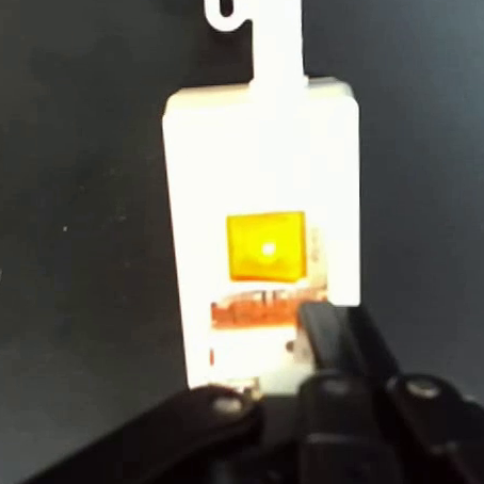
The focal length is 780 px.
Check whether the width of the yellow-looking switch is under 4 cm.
Yes.
